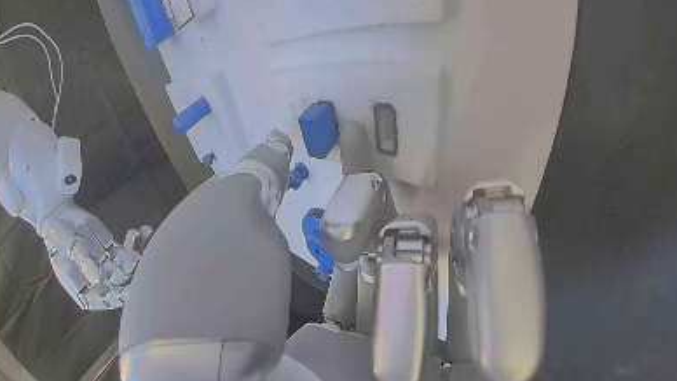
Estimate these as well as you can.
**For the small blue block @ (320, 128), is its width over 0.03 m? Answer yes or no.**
No.

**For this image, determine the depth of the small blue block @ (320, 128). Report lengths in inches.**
4.8 in.

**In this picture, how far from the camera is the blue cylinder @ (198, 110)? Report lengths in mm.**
205 mm.

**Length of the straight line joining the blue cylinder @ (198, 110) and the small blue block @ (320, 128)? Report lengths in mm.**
145 mm.

